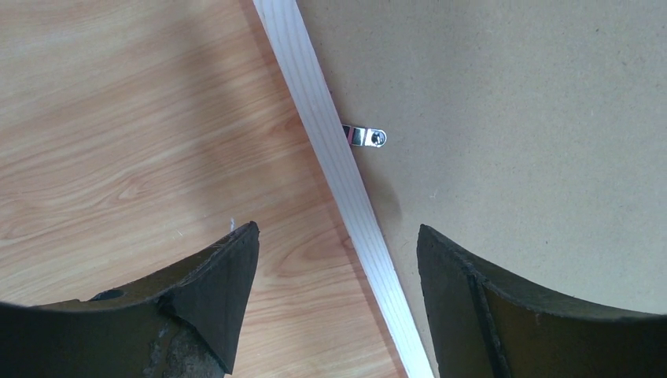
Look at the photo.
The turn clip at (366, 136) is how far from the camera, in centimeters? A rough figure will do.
15 cm
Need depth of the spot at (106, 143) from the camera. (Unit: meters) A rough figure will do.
0.14 m
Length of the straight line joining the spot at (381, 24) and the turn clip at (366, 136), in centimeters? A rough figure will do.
5 cm
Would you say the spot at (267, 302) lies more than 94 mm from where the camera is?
Yep
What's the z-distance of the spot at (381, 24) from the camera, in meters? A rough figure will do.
0.14 m
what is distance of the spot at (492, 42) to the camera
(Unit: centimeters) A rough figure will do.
15 cm
